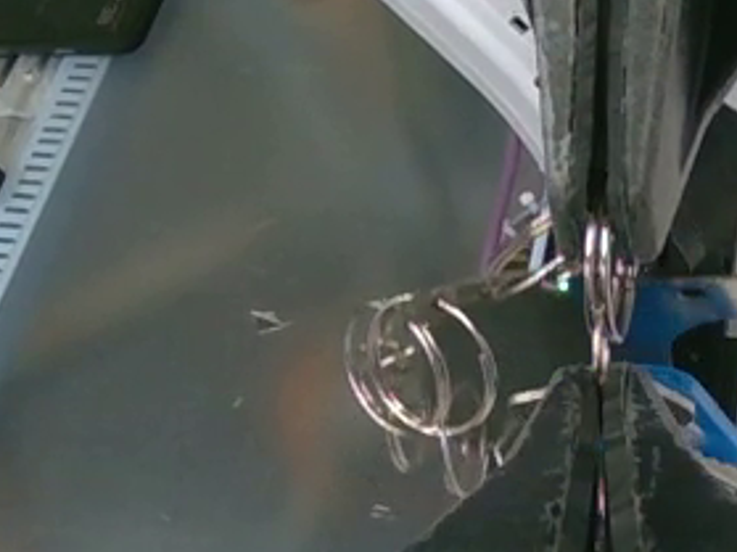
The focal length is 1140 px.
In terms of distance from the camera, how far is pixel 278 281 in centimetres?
70.7

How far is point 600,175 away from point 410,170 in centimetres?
57.5

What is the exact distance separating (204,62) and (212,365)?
235 millimetres

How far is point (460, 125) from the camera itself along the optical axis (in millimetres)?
718

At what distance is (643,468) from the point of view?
0.104 metres

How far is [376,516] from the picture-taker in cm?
61.2

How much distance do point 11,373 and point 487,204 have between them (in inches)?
11.95

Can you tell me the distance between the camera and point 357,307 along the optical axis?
679 mm

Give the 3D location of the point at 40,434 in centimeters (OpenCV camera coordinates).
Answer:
(-18.3, 9.1, 71.4)

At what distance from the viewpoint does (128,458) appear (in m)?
0.685

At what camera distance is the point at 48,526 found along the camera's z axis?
681mm

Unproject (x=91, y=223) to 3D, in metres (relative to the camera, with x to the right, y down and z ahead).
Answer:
(-0.170, -0.034, 0.780)

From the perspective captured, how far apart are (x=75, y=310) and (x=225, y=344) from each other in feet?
0.360

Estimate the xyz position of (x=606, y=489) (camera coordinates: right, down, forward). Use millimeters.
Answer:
(21, 19, 100)

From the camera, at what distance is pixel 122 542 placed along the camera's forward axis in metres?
0.659

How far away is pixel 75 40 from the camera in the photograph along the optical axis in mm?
853
